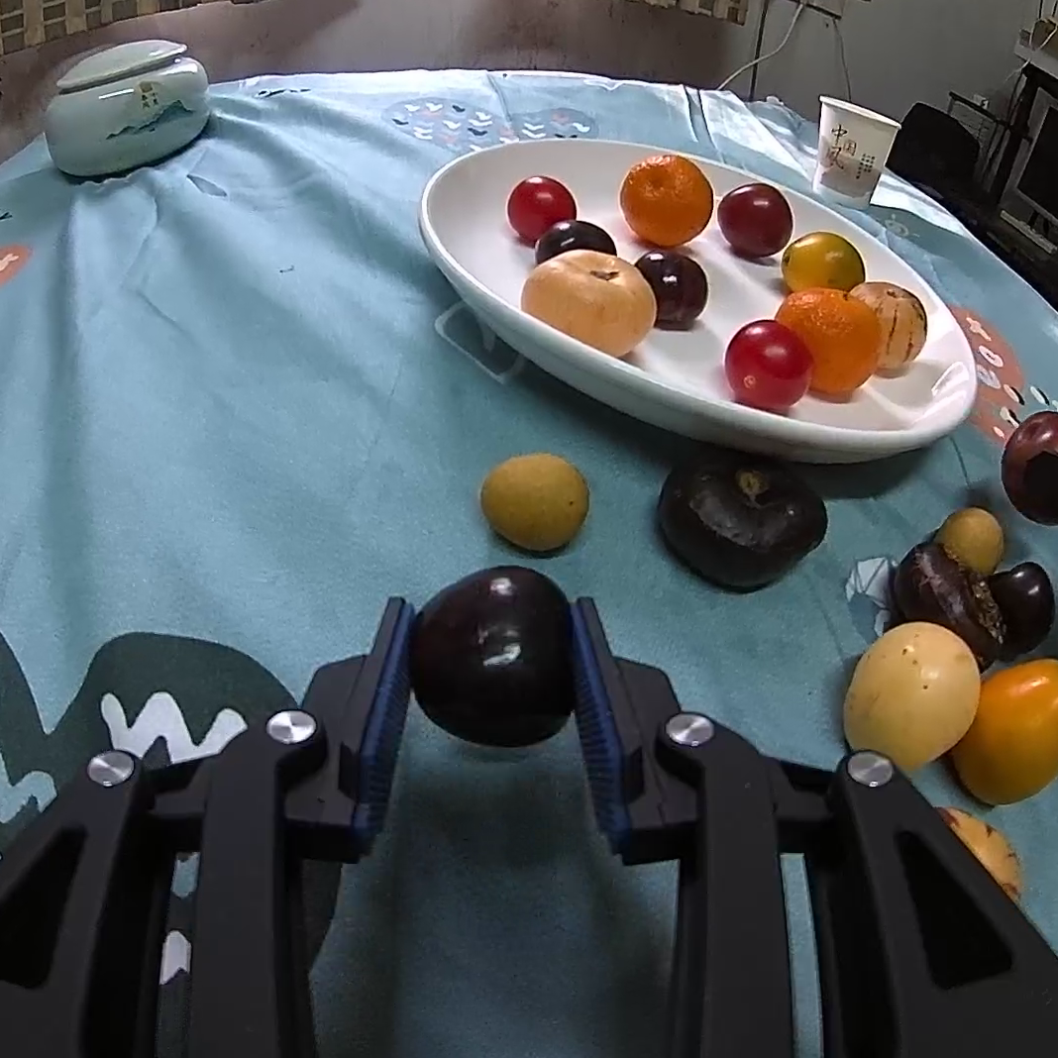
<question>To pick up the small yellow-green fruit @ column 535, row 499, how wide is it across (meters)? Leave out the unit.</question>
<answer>0.029</answer>
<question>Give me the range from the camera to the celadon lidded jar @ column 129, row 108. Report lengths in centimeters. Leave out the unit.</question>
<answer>32.0</answer>
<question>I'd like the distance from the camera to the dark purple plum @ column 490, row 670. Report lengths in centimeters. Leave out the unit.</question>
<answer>10.3</answer>
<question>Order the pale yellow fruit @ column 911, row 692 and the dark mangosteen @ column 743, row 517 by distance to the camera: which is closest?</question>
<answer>pale yellow fruit</answer>
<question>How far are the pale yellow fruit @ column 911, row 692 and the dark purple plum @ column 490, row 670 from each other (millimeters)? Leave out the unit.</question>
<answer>98</answer>
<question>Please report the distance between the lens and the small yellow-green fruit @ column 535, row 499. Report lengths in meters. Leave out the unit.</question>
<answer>0.153</answer>
